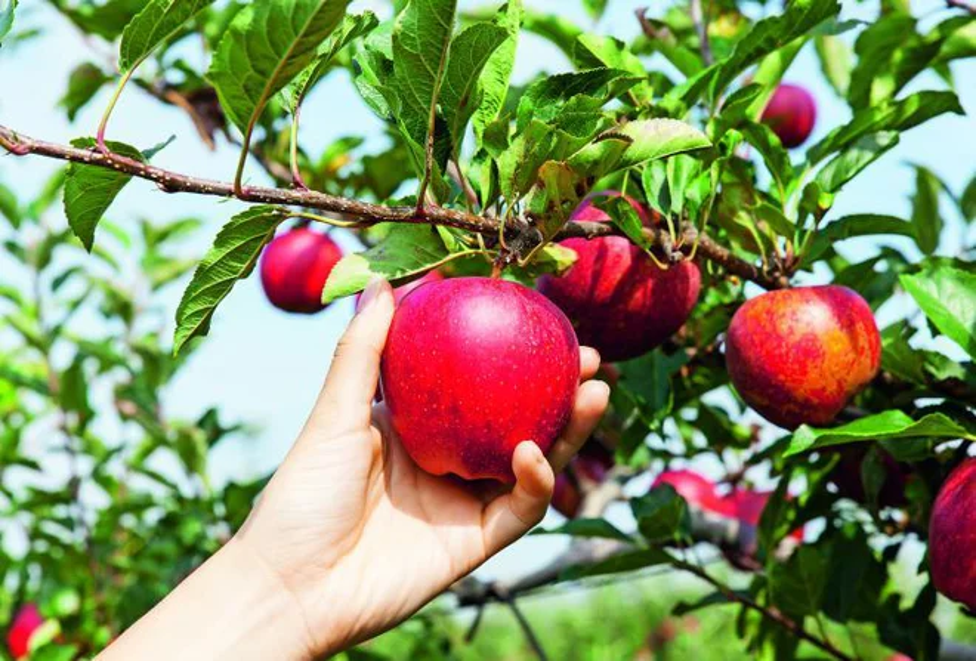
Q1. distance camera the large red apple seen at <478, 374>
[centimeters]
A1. 60.8 cm

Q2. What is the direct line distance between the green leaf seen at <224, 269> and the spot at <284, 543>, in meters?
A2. 0.124 m

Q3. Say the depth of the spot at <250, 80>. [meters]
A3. 0.557 m

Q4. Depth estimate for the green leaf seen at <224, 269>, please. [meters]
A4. 0.619 m

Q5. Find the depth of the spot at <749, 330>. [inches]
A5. 27.9 in

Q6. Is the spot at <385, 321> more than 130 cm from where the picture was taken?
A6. No

